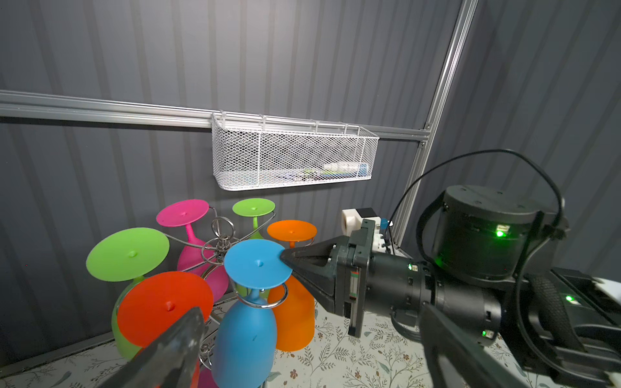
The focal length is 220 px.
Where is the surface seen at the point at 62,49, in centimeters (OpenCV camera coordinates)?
(-37.3, -20.4, 32.8)

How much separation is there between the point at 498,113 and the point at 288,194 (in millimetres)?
679

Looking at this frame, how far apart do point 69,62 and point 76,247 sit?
0.31 meters

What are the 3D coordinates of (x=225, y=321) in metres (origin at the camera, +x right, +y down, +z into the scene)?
(-0.104, 0.146, 0.268)

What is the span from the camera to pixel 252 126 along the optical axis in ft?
1.59

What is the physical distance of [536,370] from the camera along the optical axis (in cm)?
16.2

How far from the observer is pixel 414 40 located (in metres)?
0.65

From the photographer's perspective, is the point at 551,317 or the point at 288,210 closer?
the point at 551,317

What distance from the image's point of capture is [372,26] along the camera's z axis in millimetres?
563

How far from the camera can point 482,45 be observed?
0.68 metres

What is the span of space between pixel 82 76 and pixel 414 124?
34.54 inches

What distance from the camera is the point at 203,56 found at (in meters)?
0.41

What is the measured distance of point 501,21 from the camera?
0.64 m

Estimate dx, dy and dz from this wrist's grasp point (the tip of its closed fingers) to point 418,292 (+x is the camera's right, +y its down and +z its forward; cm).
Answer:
(9.5, 2.9, 9.6)

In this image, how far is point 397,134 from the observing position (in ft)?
2.45

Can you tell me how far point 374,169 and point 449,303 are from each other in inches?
25.24

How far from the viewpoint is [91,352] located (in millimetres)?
456

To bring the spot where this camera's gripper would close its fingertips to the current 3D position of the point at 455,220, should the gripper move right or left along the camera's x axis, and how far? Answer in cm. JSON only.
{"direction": "right", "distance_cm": 11.1}

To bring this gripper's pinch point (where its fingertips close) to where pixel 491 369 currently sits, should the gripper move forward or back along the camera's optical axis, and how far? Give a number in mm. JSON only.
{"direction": "back", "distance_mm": 32}

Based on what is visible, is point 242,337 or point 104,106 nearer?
point 242,337

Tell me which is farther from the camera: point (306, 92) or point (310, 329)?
point (306, 92)

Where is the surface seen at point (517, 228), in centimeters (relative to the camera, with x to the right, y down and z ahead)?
(14.0, 2.2, 14.7)

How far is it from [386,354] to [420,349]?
0.10 metres

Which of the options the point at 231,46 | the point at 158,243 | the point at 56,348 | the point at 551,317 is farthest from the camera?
the point at 56,348

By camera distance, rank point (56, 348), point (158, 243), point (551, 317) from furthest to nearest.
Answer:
1. point (56, 348)
2. point (158, 243)
3. point (551, 317)

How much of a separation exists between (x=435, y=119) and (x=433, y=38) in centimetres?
24.8

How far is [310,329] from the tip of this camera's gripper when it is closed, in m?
0.30
